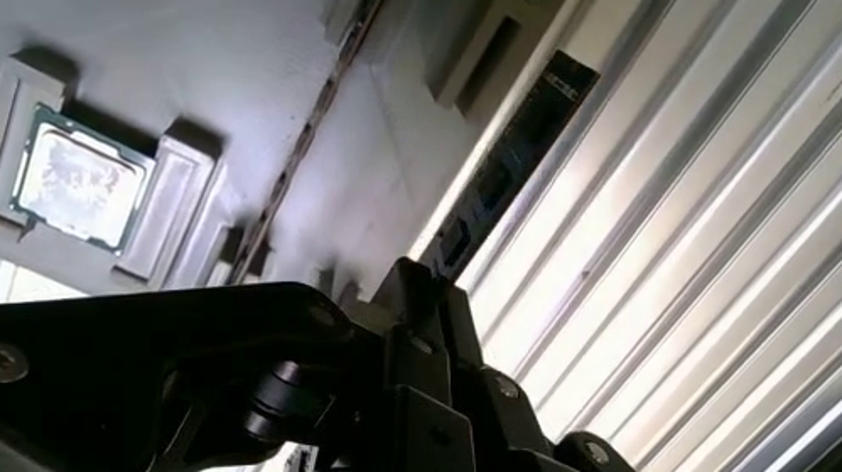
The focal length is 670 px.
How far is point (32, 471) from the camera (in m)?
0.07
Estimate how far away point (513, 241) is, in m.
0.24
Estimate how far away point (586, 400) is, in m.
0.28
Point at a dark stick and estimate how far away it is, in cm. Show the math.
Location: (513, 152)
Opposite edges: (435, 272), (578, 63)
Size in the image = sqrt((578 - 435)^2 + (272 - 63)^2) = 253 px
Physical size: about 5.3 cm
Distance = focal length * physical size / size in the image = 670 * 5.3 / 253 = 14.0 cm
